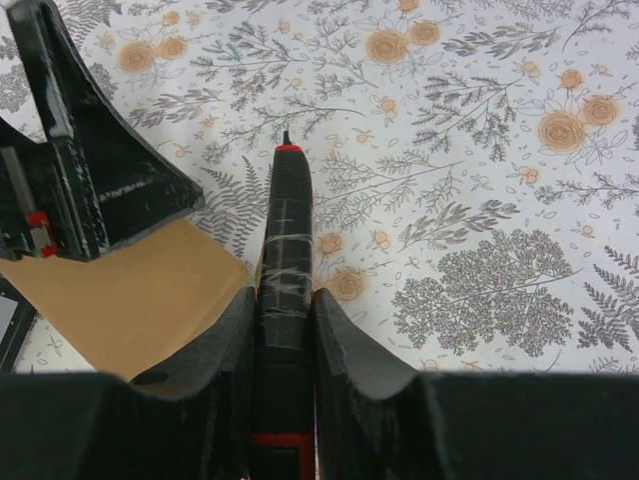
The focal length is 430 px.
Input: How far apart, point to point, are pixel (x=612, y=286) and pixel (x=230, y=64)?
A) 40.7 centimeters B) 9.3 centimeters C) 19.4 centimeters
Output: A
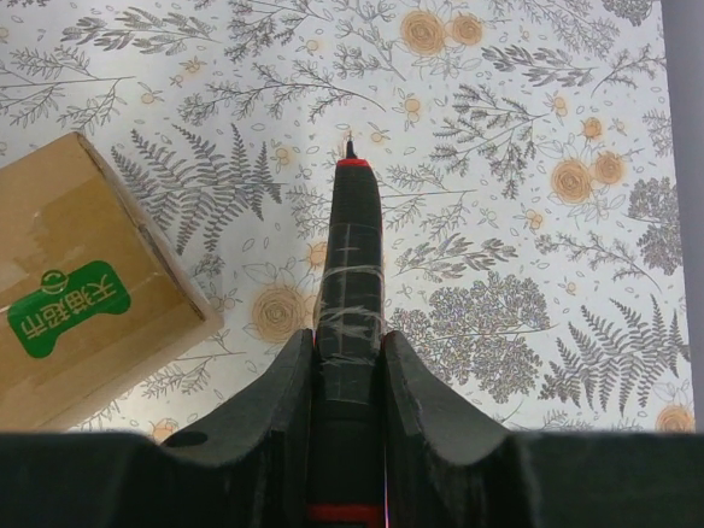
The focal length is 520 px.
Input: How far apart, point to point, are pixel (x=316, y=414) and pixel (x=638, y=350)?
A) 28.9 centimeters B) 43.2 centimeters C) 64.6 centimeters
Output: B
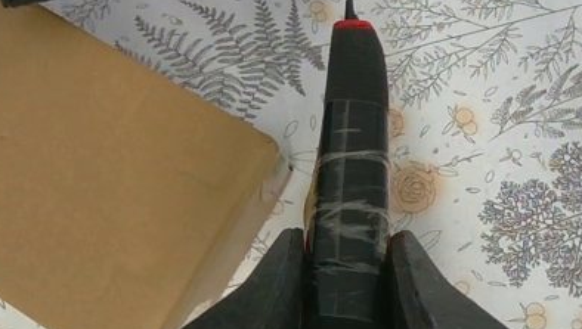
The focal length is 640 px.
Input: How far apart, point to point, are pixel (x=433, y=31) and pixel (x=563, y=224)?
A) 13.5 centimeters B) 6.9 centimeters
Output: A
